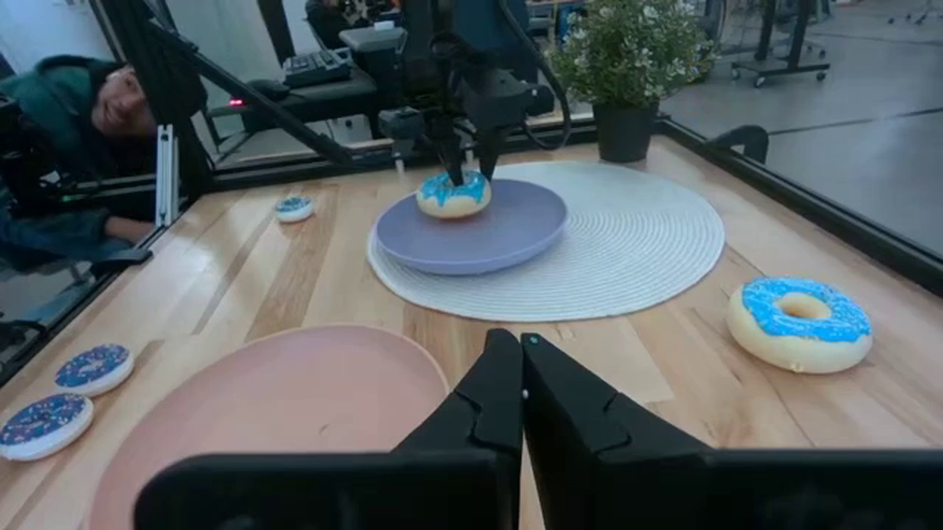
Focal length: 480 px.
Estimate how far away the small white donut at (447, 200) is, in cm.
52.0
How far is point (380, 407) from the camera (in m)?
0.305
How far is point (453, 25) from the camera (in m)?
0.421
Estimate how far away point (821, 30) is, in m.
3.645
